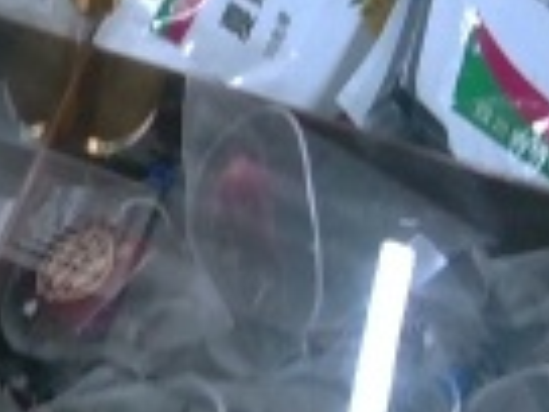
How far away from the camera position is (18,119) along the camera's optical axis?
168mm

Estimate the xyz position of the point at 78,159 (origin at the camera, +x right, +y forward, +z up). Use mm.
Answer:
(-37, 165, 9)

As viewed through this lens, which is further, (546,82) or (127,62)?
(546,82)

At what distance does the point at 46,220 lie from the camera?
0.159 m

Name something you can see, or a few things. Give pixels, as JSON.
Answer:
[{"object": "clear lid", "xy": [159, 325]}]

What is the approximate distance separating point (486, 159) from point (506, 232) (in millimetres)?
14

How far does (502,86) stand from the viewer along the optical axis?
0.188 metres

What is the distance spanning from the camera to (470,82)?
0.184m

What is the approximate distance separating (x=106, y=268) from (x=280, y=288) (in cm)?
3.0

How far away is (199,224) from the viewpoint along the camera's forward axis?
0.159 m

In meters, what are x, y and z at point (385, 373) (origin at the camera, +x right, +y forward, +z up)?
(0.017, 0.154, -0.027)

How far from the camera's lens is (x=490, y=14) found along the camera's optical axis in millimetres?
192

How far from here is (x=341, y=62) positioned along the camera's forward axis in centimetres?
19.4

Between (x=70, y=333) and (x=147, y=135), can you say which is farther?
(x=147, y=135)

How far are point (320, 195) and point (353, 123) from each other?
19mm

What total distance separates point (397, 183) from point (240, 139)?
0.099ft

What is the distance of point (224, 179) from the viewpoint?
0.535ft
